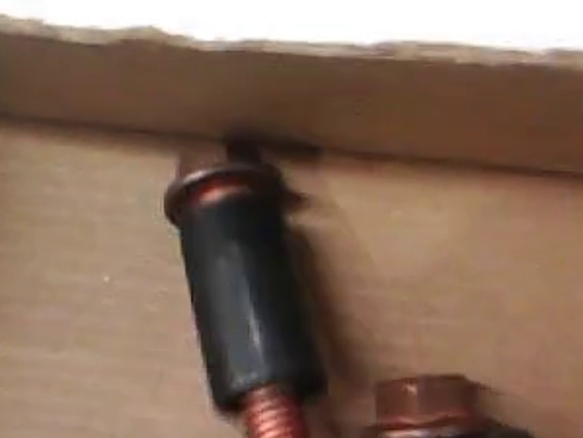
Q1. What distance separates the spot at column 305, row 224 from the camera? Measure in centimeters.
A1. 17.0 centimeters

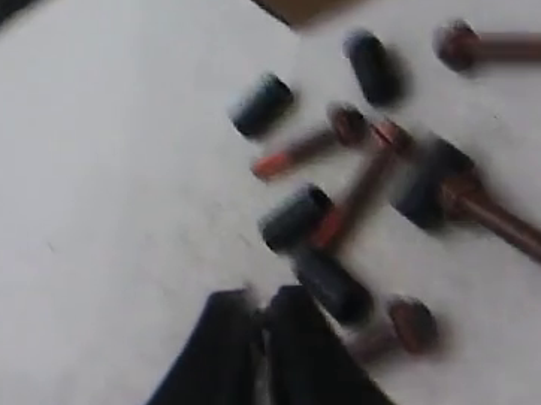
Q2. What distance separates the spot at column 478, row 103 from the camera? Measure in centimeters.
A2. 26.2 centimeters

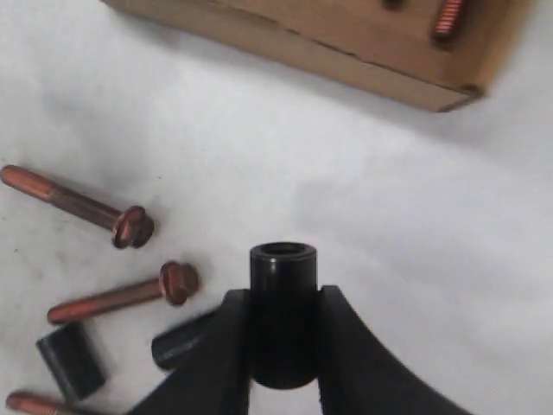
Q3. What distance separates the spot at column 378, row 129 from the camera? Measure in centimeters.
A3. 15.7 centimeters

